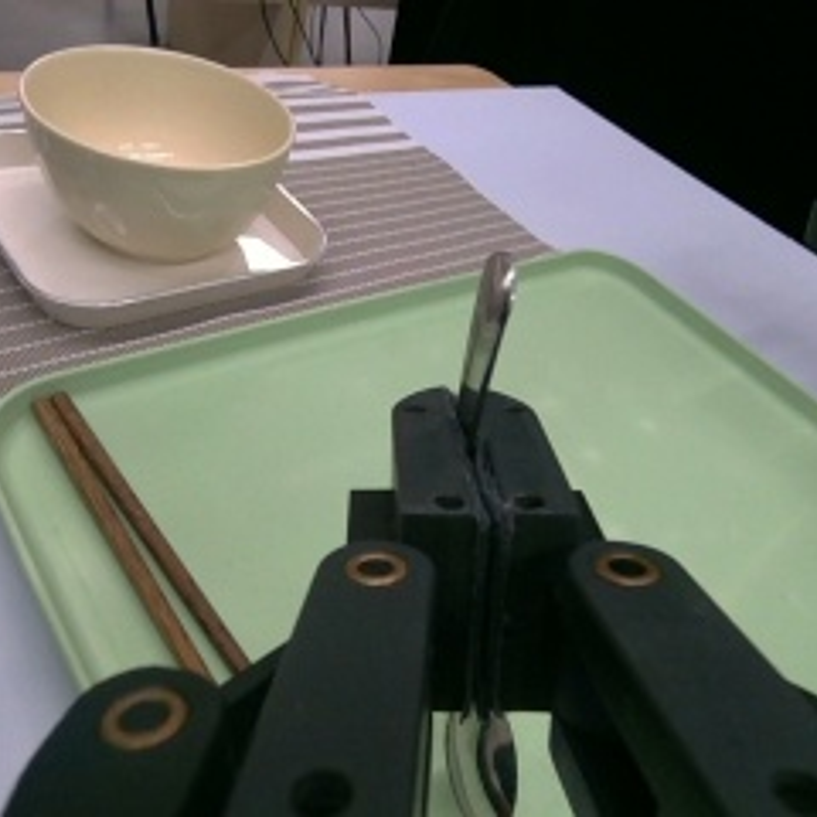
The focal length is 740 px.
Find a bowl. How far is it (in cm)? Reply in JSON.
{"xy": [161, 137], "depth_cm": 38.2}
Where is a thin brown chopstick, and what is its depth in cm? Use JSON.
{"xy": [76, 468], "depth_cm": 25.1}
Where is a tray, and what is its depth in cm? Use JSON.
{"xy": [73, 267], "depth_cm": 33.5}
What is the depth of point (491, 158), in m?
0.552
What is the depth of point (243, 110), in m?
0.376
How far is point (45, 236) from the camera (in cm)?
34.7
